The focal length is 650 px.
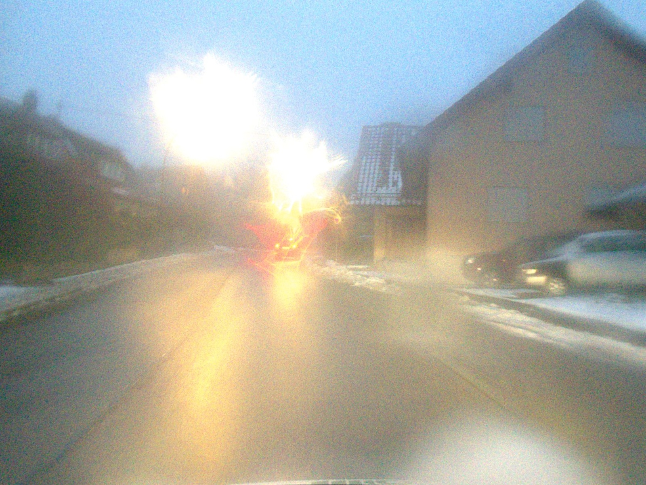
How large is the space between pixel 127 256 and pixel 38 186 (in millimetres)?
13918

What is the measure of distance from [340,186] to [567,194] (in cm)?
2514

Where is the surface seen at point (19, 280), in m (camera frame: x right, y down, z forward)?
(-8.15, 0.98, 17.59)

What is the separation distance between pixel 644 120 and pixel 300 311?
15.0 m

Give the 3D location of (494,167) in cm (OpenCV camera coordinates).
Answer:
(607, -251, 2301)

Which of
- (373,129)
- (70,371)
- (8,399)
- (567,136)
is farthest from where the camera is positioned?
(373,129)

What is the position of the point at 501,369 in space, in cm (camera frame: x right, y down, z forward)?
(219, 148, 799)

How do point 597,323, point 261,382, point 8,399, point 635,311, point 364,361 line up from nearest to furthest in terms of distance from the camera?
point 8,399 → point 261,382 → point 364,361 → point 597,323 → point 635,311

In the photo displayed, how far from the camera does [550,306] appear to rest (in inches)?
590

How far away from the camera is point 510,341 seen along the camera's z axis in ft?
34.6

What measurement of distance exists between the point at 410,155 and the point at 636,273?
29.4 ft

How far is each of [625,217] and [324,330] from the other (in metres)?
15.1

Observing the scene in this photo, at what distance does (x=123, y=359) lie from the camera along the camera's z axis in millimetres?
8371

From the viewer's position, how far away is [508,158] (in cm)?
2299

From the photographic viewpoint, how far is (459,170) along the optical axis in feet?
76.1

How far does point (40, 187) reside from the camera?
17815mm

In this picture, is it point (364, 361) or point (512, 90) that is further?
point (512, 90)

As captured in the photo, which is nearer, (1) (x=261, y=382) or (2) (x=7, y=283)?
(1) (x=261, y=382)

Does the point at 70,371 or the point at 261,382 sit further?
the point at 70,371

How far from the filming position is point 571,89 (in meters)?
22.8

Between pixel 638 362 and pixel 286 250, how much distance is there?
134 feet

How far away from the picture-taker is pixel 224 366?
26.6 ft

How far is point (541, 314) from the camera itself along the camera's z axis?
13.1m
